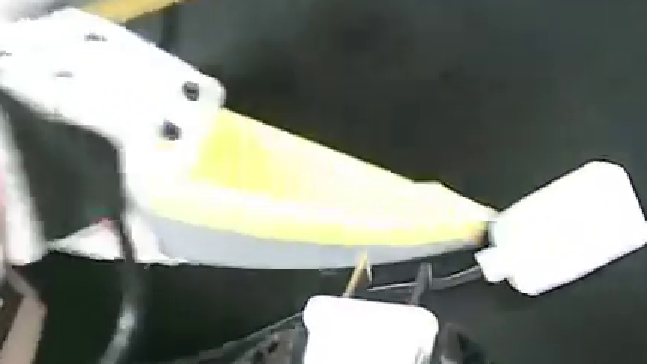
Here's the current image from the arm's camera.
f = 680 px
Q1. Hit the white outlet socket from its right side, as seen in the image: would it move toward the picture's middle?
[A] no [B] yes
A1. B

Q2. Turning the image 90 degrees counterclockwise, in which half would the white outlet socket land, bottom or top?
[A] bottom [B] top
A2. B

